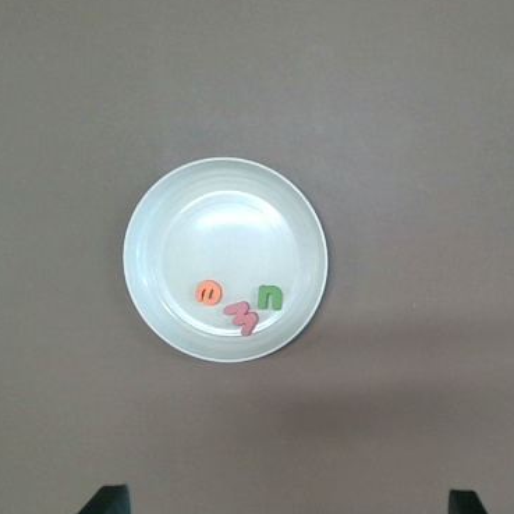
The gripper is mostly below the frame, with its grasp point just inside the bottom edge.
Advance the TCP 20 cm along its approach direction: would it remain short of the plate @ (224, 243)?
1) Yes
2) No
1)
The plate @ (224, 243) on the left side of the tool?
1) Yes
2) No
1)
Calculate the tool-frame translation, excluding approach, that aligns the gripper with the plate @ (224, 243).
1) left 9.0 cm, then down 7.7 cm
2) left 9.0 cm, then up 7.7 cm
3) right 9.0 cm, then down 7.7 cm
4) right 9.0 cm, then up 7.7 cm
2)
